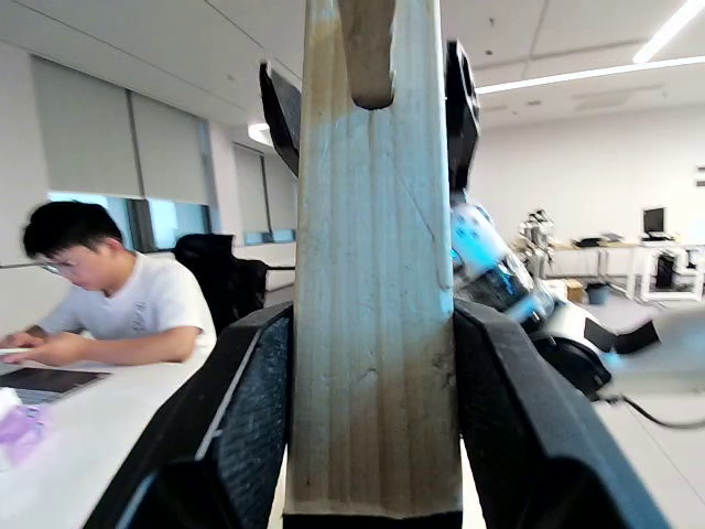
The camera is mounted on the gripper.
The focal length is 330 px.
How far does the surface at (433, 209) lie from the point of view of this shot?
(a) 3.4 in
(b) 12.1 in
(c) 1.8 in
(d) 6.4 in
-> (a) 3.4 in
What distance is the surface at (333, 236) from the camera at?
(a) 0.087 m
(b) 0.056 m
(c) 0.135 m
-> (a) 0.087 m
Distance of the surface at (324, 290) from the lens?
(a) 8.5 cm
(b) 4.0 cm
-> (a) 8.5 cm
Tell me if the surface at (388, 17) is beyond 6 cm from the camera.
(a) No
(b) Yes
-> (b) Yes
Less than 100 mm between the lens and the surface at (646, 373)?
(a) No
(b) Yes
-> (a) No
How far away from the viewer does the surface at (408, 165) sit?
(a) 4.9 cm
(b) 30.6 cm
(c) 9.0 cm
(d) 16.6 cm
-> (c) 9.0 cm
